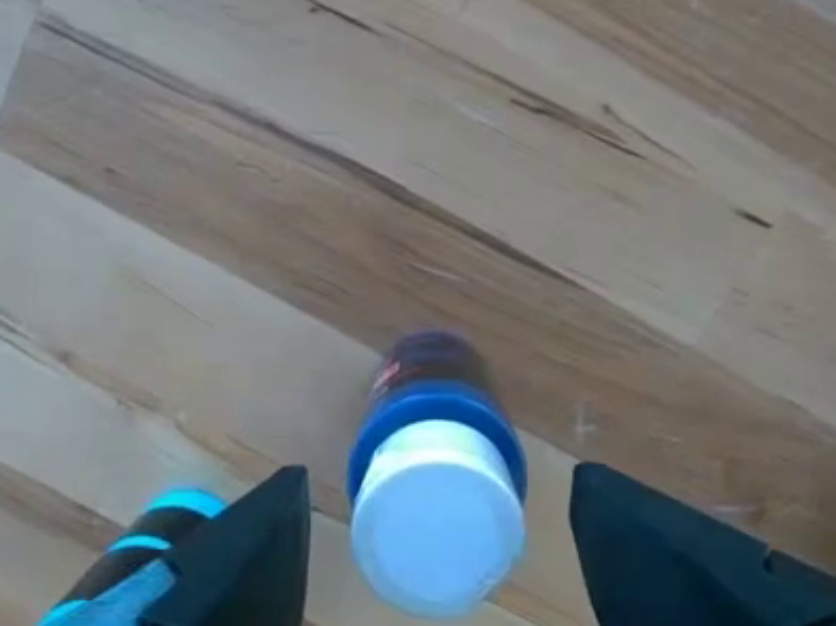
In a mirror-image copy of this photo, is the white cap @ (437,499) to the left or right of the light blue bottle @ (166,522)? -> Left
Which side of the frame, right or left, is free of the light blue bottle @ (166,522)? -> Right
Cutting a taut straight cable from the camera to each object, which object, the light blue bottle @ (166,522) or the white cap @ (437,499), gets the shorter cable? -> The white cap
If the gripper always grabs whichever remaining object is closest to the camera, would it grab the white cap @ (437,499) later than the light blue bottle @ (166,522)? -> No
